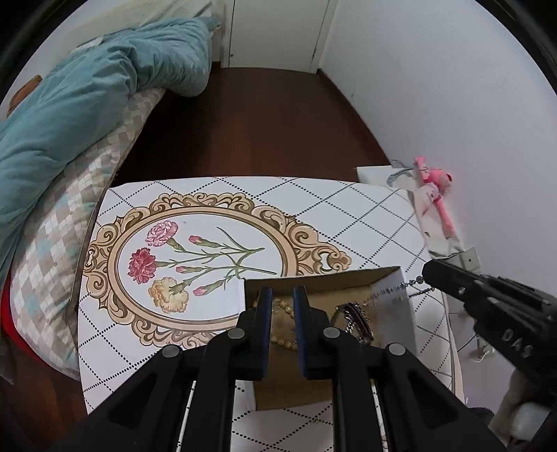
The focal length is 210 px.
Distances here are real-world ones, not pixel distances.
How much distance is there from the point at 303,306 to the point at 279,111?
134.7cm

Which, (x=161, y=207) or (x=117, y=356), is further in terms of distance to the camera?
(x=161, y=207)

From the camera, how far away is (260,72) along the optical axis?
1491 millimetres

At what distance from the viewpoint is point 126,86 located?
29.9 cm

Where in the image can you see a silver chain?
(400, 287)

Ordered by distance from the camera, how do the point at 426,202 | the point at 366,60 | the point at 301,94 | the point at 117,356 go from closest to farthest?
1. the point at 117,356
2. the point at 426,202
3. the point at 366,60
4. the point at 301,94

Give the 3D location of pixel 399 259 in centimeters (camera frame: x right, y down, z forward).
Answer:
(18.7, 3.7, 29.8)

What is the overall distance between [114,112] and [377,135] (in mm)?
1233

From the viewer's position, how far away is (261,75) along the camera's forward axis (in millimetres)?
1450

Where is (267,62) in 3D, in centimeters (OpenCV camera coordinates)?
(-11.2, -160.1, 149.7)

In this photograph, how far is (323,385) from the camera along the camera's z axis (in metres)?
0.190

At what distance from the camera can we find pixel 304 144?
3.445 ft

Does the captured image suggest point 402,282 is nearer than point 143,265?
Yes

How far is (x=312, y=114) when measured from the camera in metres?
1.220

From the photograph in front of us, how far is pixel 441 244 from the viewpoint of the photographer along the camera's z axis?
637 mm

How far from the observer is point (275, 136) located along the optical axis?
1.042 m

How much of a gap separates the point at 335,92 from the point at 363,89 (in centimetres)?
39.9

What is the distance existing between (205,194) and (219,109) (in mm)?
1106
